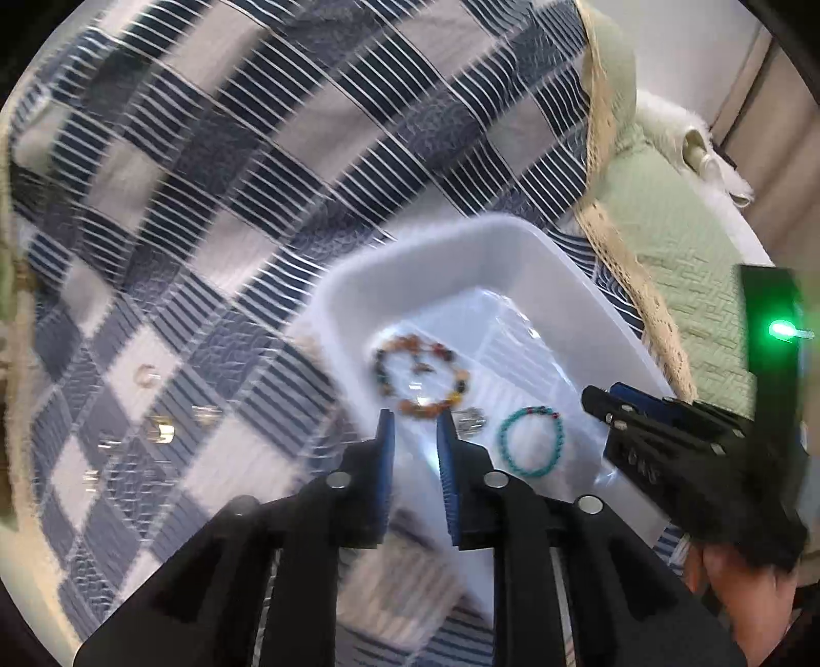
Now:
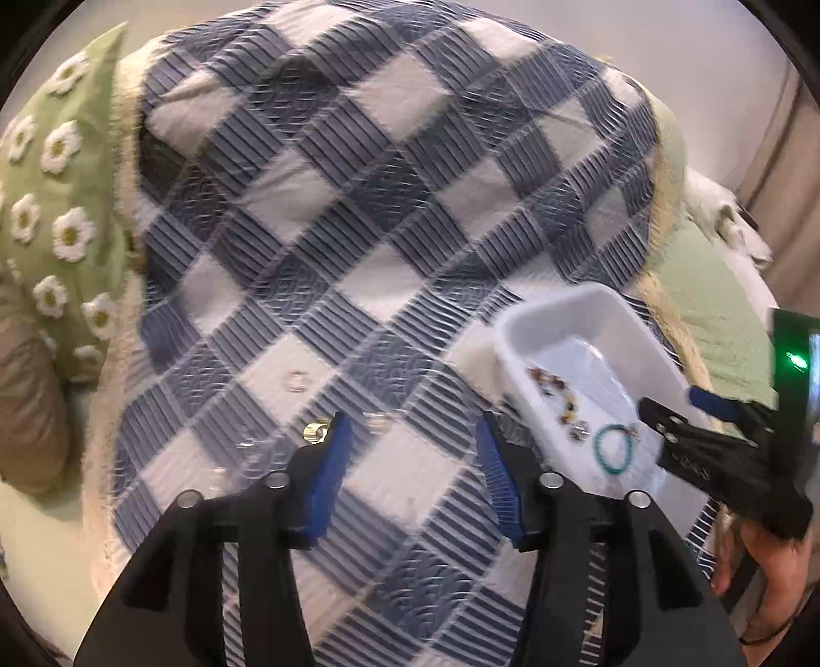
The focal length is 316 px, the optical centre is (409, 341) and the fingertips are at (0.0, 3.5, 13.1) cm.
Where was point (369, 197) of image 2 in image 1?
[197, 162]
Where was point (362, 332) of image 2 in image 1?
[206, 313]
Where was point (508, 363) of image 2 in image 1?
[324, 331]
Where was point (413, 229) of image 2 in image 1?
[252, 184]
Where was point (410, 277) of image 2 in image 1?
[262, 240]
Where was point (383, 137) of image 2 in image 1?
[196, 93]
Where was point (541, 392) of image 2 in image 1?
[416, 367]
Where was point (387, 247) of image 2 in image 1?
[229, 211]
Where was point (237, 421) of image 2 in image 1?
[102, 422]
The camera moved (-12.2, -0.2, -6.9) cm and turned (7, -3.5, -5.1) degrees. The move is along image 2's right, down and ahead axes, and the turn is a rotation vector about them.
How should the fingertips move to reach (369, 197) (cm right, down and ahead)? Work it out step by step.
In image 1: (197, 162)
Lens distortion: too large to triangulate
Estimated depth ≈ 29.7 cm
Right of the camera ≈ -4.1 cm
Down from the camera ≈ -14.6 cm
Offset = (right, down, depth) - fingertips = (-4.1, -14.6, 29.7) - (0.0, 3.5, 13.1) = (-4.1, -18.1, 16.6) cm
Between the fingers? no
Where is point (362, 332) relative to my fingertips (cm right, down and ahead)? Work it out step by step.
In image 1: (206, 313)
Lens distortion: too large to triangulate
Estimated depth ≈ 33.4 cm
Right of the camera = (x - centre x) × depth / focal length = (362 - 409) × 33.4 / 316 = -5.0 cm
Down from the camera = (y - centre y) × depth / focal length = (332 - 341) × 33.4 / 316 = -1.0 cm
Offset = (right, down, depth) - fingertips = (-5.0, -1.0, 33.4) - (0.0, 3.5, 13.1) = (-5.0, -4.5, 20.3) cm
Between the fingers? no
